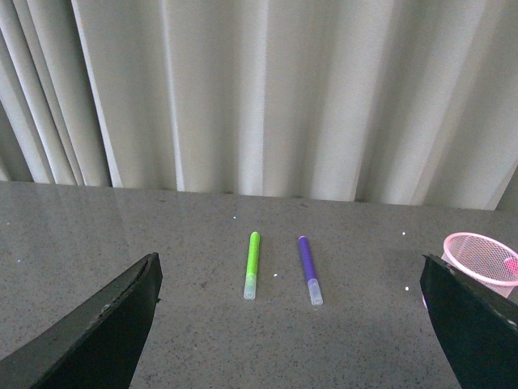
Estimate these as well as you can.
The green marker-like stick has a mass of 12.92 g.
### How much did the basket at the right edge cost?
Can't tell from the photo

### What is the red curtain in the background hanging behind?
The curtain is whitish, not red; it's behind the dark surface

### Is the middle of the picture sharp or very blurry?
Fairly sharp

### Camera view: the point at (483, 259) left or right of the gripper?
right

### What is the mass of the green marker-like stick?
12.92 g

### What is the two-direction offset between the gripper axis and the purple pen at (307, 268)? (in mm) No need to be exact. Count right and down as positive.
(65, 262)

